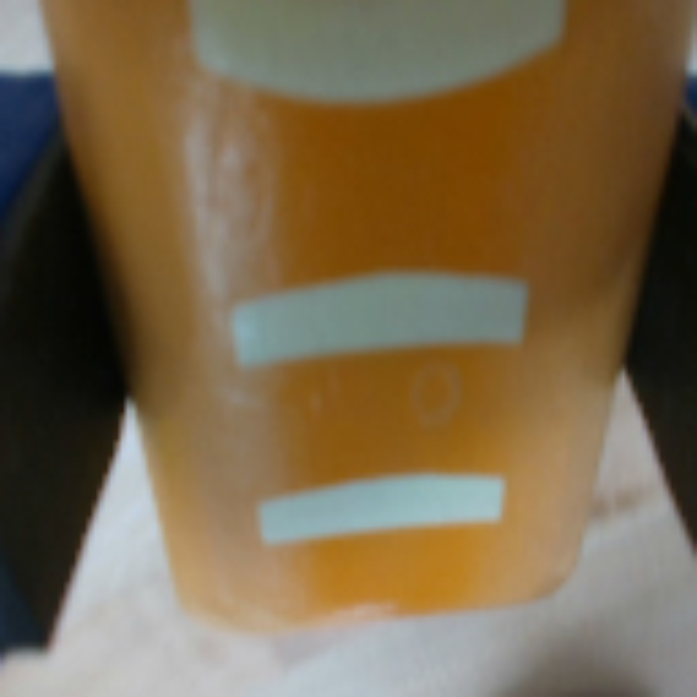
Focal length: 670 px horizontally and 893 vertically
Seen from the camera, point 285,661 lies at a depth of 147 millimetres.
Point 492,618 and point 618,574 sit about 27 millimetres from each other.
The picture puts point 536,661 at a depth of 151 millimetres.
The picture puts point 220,667 at a depth of 146 millimetres.
From the viewpoint of this photo, point 89,596 is 138 millimetres away.
The camera sees point 100,574 at a depth of 135 millimetres.
